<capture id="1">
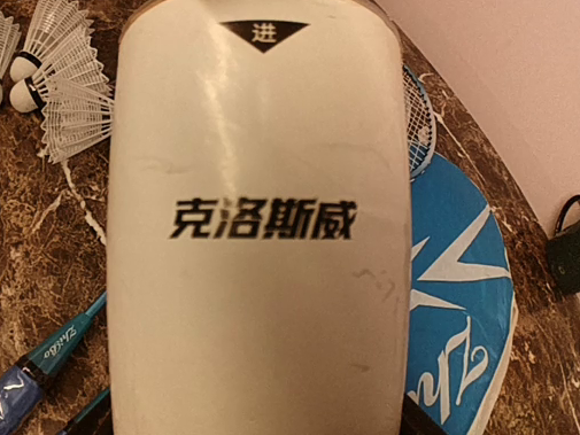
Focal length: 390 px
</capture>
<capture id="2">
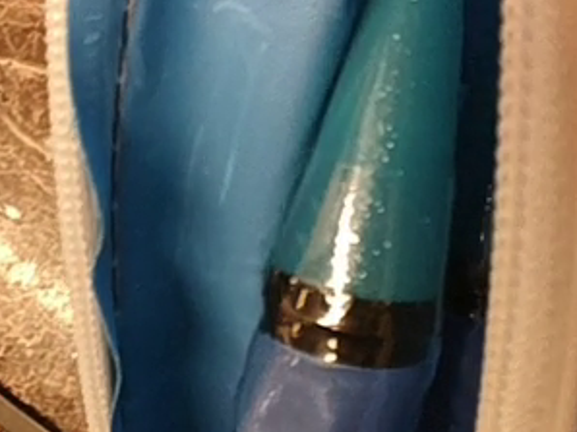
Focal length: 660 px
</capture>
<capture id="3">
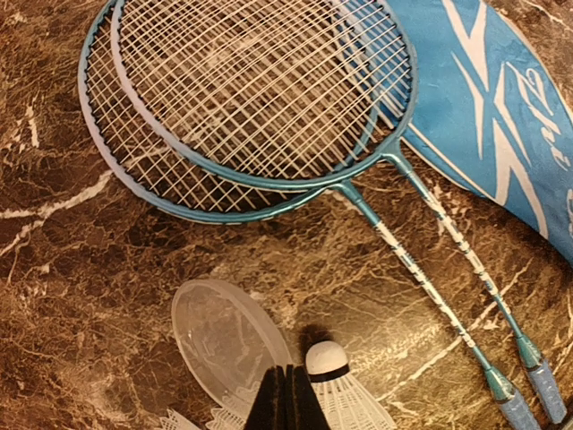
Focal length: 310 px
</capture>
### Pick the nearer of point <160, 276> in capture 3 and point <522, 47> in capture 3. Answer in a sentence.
Checking point <160, 276> in capture 3 against point <522, 47> in capture 3, the one with less depth is point <160, 276> in capture 3.

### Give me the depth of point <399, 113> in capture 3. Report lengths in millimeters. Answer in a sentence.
The camera sees point <399, 113> in capture 3 at a depth of 195mm.

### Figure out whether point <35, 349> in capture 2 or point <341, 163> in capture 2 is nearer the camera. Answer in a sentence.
Looking at point <341, 163> in capture 2 and point <35, 349> in capture 2, the camera sits closer to point <341, 163> in capture 2.

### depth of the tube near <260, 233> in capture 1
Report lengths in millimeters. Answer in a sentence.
Looking through the camera, the tube near <260, 233> in capture 1 is about 52mm away.

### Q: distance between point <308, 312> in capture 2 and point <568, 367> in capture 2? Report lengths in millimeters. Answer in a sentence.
The distance of point <308, 312> in capture 2 from point <568, 367> in capture 2 is about 28mm.

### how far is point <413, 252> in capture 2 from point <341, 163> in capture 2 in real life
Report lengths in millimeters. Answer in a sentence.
The distance from point <341, 163> in capture 2 to point <413, 252> in capture 2 is 12mm.

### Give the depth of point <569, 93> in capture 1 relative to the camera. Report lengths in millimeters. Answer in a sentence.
Relative to the camera, point <569, 93> in capture 1 sits at a depth of 414mm.

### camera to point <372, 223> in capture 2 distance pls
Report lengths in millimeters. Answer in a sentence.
The z-distance from the camera to point <372, 223> in capture 2 is 68mm.

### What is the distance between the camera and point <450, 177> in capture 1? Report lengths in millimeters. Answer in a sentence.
The distance between the lens and point <450, 177> in capture 1 is 389mm.

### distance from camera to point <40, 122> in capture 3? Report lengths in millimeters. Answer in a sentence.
From the lens, point <40, 122> in capture 3 is about 177mm away.

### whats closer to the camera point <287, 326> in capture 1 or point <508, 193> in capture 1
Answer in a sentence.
Weighing point <287, 326> in capture 1 against point <508, 193> in capture 1 for camera distance, the nearer is point <287, 326> in capture 1.

